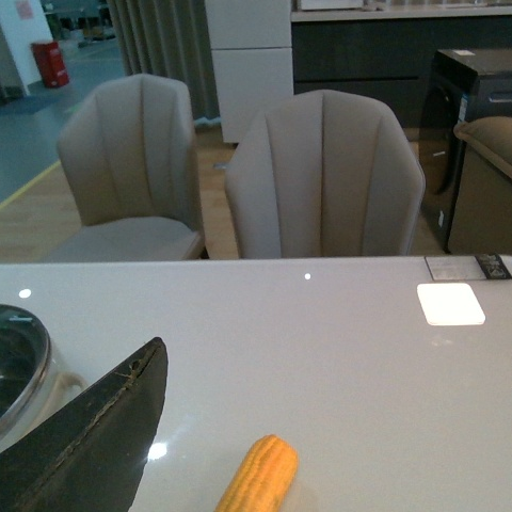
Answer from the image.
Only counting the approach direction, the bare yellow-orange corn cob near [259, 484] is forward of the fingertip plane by 14.3 cm.
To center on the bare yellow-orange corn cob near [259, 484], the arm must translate left.
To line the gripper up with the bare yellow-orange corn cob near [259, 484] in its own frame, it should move 4.9 cm left and 28.1 cm down.
